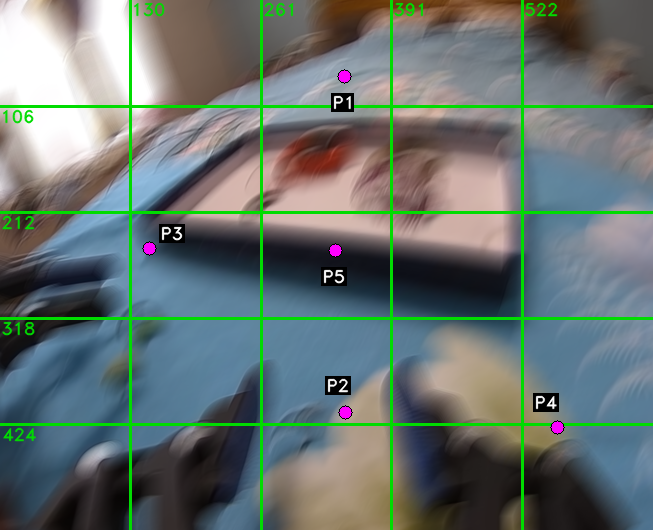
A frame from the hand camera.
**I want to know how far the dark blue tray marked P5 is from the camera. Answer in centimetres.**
18.4 centimetres.

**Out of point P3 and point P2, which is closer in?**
Point P2.

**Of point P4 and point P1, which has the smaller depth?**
Point P4.

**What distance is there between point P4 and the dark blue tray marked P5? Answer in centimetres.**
14.6 centimetres.

